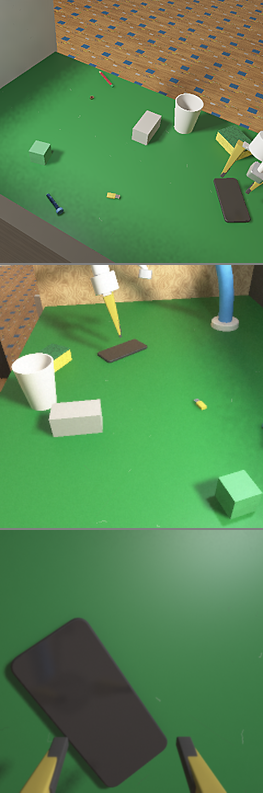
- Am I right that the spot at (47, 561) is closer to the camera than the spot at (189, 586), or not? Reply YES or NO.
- YES.
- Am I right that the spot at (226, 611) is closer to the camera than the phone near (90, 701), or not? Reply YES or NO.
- NO.
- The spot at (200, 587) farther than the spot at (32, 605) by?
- 3.6 cm.
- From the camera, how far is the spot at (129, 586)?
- 20.0 cm.
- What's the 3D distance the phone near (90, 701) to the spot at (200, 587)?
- 14.1 cm.
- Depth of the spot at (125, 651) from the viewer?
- 20.7 cm.
